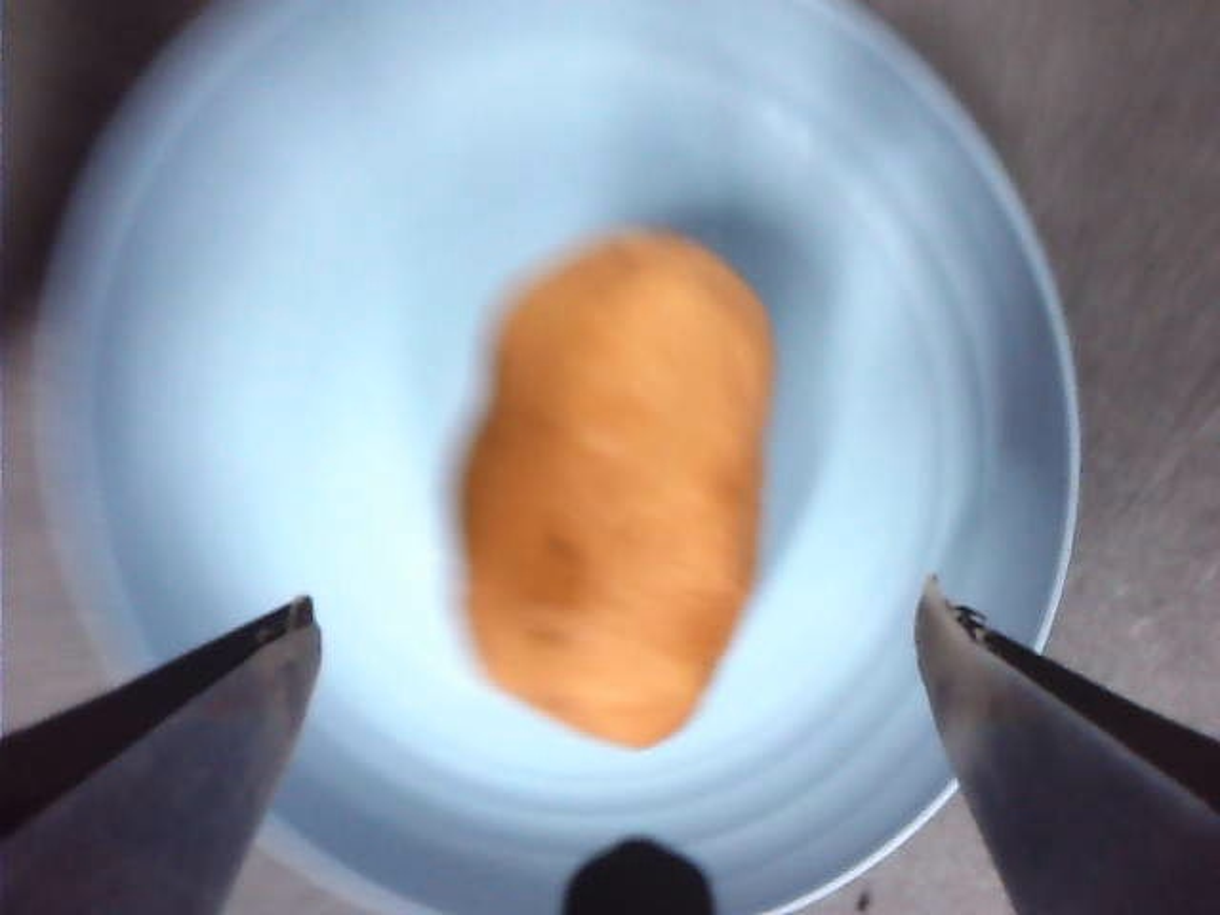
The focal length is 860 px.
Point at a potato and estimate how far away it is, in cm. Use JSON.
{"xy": [616, 485], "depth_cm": 14.4}
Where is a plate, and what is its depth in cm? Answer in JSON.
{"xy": [191, 382], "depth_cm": 18.8}
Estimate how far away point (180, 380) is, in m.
0.187
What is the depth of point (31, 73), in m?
0.176
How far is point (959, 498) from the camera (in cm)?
18.7
